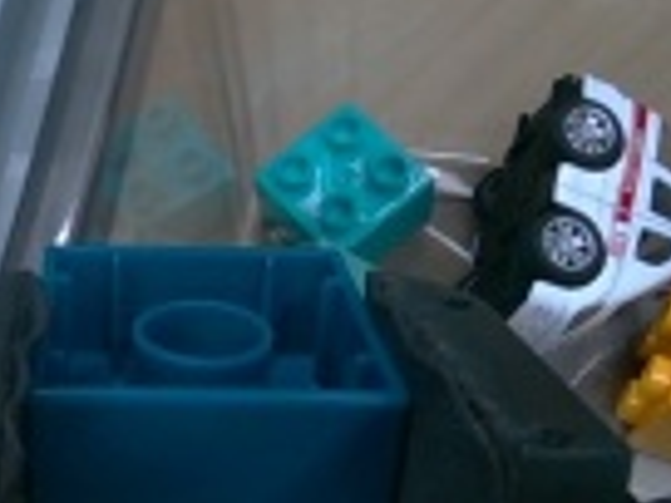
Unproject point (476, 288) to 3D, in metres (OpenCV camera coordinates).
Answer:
(0.031, 0.009, 0.259)

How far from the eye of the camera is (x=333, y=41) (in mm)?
316

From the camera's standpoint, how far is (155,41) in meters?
0.177

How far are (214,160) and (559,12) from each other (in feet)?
0.430

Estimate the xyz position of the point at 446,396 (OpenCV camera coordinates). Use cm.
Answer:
(0.8, 1.2, 8.9)

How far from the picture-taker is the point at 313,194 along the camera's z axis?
0.267 metres

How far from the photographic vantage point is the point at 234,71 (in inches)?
9.44

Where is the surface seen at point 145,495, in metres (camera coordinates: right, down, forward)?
(-0.017, 0.021, 0.092)

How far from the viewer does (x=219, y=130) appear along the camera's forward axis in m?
0.237

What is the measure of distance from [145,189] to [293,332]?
62 millimetres

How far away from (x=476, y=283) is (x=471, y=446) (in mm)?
177

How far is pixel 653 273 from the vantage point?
0.244 metres

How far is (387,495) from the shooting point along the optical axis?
3.78 inches

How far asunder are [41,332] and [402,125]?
0.678 ft

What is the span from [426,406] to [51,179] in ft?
0.255

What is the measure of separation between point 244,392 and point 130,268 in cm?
3.7

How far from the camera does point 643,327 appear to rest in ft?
0.899

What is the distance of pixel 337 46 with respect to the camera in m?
0.315
